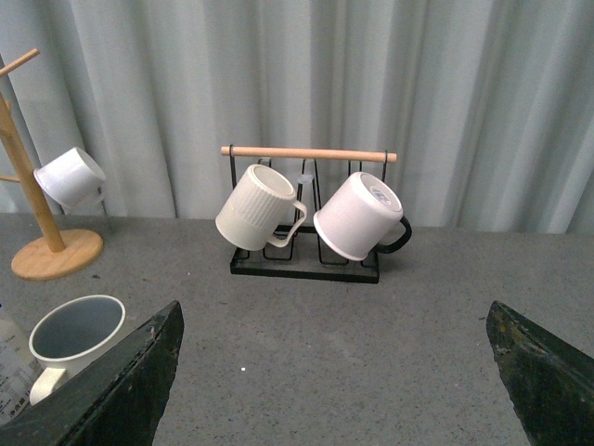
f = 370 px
Could you tell me the side and height adjustment to line the gripper up with the cup @ (75,329)? No need to be exact.
Answer:
24 centimetres to the left and 21 centimetres down
How far forward of the tool tip is the cup @ (75,329), along the tool axis? No need to be exact.
Answer:
Approximately 20 centimetres
